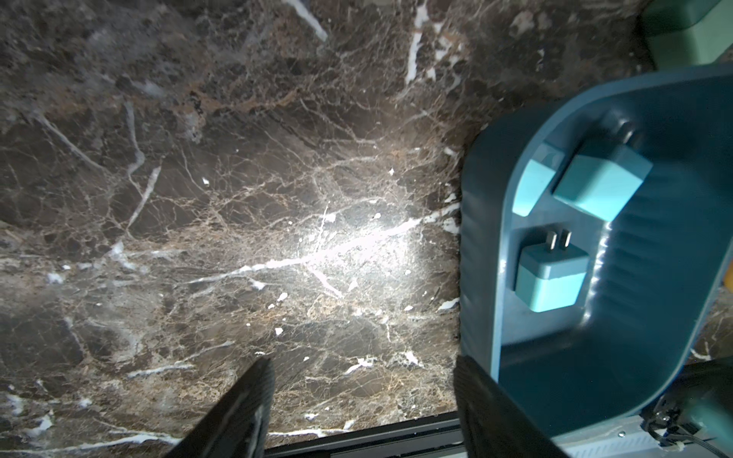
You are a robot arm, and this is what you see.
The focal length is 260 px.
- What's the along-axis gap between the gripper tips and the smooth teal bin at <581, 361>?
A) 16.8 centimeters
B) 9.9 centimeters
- B
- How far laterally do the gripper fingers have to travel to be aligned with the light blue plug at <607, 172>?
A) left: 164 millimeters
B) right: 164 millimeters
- B
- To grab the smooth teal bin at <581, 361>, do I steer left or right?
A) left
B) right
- B
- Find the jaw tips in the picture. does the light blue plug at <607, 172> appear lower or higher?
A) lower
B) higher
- B
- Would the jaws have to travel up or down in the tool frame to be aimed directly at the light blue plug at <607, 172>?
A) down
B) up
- B
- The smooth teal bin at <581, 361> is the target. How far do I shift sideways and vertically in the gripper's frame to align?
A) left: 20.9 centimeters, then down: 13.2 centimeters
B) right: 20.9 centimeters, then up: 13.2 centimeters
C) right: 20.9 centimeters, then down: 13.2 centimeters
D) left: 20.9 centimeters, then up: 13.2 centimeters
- C
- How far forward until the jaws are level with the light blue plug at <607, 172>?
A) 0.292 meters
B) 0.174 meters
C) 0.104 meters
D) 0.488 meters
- C
